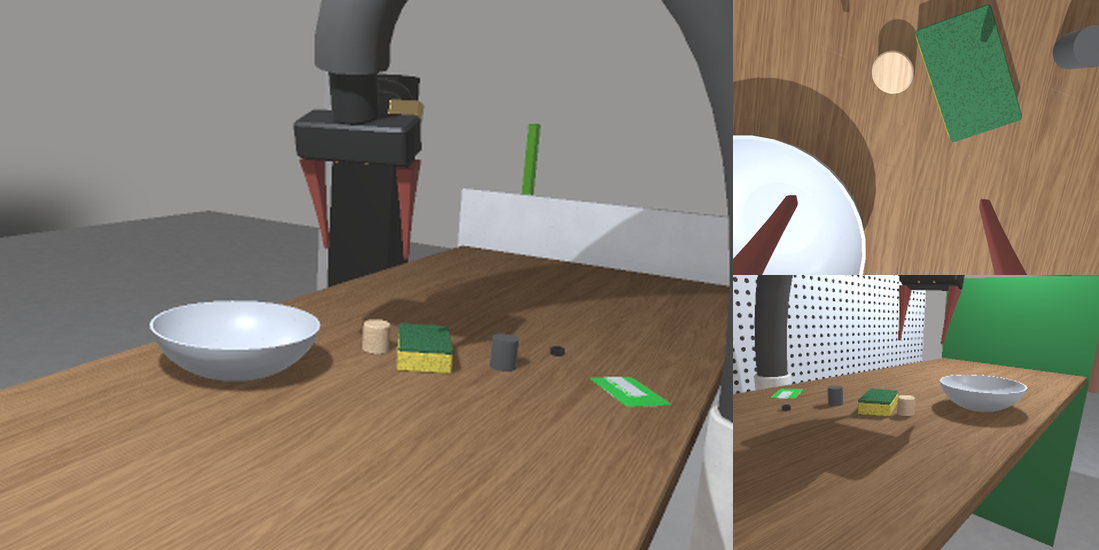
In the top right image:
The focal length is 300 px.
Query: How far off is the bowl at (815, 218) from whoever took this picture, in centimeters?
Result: I'd say 30.0 centimeters.
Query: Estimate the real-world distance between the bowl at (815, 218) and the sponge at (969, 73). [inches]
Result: Straight line: 8.0 inches.
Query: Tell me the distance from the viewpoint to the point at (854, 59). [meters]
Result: Approximately 0.275 meters.
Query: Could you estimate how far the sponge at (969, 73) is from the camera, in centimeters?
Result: Depth: 24.6 centimeters.
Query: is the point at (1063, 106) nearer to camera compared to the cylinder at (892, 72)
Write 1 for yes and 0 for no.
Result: 0
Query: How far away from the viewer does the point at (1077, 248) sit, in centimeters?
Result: About 30.7 centimeters from the camera.
